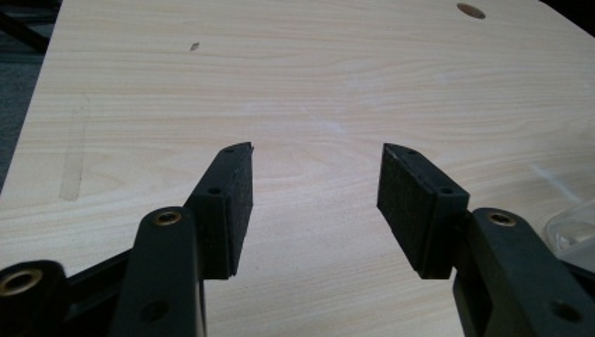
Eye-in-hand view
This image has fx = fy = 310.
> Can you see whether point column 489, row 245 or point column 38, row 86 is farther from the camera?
point column 38, row 86
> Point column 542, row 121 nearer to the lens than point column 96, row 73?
nope
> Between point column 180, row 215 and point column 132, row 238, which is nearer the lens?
point column 180, row 215
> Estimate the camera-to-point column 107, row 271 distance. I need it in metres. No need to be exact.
0.07 m
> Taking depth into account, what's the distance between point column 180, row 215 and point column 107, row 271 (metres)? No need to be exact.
0.02 m
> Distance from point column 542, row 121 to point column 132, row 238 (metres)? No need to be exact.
0.41 m
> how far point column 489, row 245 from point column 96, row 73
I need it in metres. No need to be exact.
0.28 m
